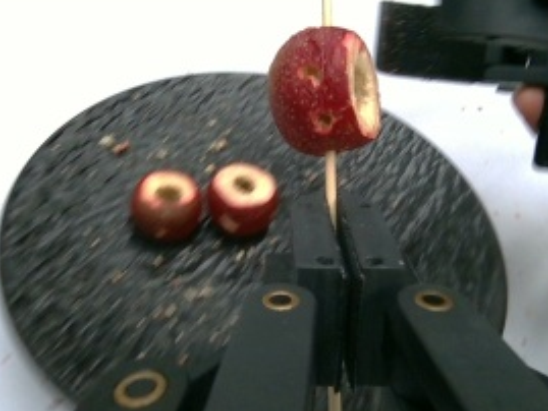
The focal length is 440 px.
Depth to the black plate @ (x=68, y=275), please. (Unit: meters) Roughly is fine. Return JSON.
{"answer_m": 0.16}
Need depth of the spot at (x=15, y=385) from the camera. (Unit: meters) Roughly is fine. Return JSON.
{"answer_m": 0.15}
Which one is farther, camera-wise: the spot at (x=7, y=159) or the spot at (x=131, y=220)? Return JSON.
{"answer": "spot at (x=7, y=159)"}
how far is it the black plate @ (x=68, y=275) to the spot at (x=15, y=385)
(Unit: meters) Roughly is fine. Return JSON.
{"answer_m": 0.04}
